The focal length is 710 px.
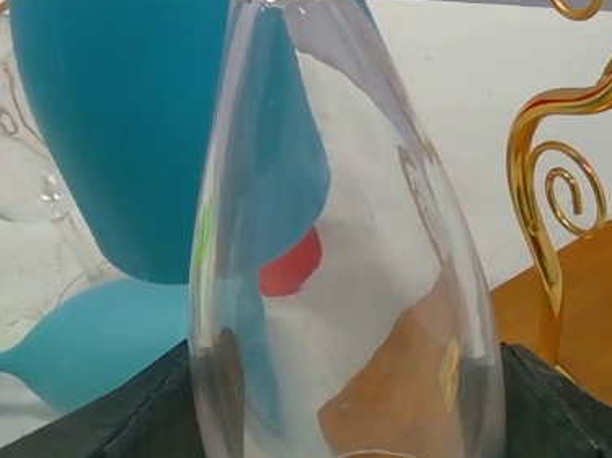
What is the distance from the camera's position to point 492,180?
46.8cm

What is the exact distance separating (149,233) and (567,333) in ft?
0.792

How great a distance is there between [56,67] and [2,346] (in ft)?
1.028

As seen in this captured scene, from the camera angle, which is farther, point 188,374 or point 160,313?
point 160,313

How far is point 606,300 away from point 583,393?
0.911 ft

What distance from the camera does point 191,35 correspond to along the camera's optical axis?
16.7 centimetres

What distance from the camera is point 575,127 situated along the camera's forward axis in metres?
0.491

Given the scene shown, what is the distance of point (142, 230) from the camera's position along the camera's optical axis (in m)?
0.193

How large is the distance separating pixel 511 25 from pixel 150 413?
1.861ft

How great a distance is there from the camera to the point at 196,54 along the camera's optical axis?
0.169 metres

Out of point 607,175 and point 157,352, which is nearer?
point 157,352

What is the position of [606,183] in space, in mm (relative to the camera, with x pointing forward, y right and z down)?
(448, 196, -30)

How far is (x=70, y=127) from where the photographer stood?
0.179 m

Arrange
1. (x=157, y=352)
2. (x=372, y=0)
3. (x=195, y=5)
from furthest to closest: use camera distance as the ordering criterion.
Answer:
(x=372, y=0) → (x=157, y=352) → (x=195, y=5)

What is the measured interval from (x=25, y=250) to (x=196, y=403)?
0.407 metres

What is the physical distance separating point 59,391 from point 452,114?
331 mm

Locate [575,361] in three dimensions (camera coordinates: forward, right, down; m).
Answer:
(0.338, 0.134, 0.066)

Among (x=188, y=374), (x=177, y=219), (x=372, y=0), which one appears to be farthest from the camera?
(x=372, y=0)

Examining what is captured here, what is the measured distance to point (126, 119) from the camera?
6.81 inches

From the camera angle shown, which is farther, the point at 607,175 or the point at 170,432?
the point at 607,175

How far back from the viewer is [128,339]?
1.081 ft

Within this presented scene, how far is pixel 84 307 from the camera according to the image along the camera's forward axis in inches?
13.95

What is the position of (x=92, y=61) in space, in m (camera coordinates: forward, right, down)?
(0.167, -0.048, -0.038)
